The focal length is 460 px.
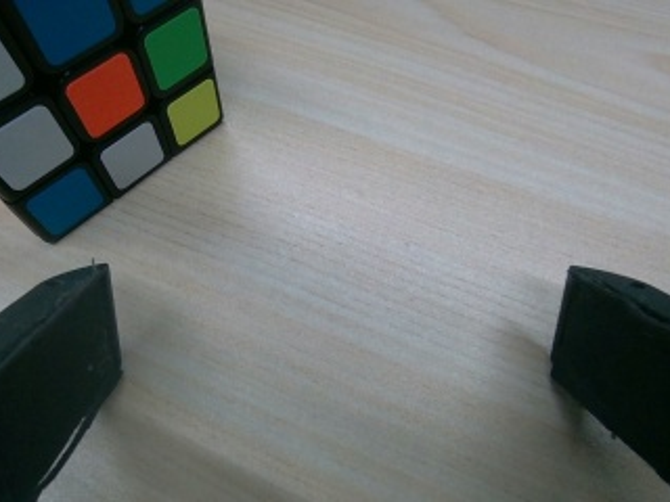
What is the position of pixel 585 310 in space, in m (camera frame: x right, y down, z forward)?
(0.041, 0.010, 0.079)

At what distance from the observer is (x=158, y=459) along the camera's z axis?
3.35 inches

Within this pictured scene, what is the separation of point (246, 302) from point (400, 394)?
3.9 cm

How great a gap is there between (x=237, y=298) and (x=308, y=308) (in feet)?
0.053

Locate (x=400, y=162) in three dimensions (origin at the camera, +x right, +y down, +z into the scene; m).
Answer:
(0.017, -0.024, 0.123)

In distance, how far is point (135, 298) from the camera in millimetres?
100

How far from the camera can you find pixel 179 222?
0.359 feet

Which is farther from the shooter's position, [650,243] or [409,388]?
[650,243]

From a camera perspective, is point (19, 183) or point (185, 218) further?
point (185, 218)

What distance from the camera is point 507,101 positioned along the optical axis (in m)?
0.136

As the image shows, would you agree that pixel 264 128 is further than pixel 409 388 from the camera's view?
Yes

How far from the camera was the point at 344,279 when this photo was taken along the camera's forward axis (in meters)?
0.106

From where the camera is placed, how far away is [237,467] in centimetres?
8.6

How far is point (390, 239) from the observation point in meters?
0.112

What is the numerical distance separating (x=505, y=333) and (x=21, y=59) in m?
0.107

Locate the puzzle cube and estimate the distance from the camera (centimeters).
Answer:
(51, 95), 7.9 centimeters

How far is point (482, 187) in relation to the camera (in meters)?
0.121

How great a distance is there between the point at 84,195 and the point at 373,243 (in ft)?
0.226
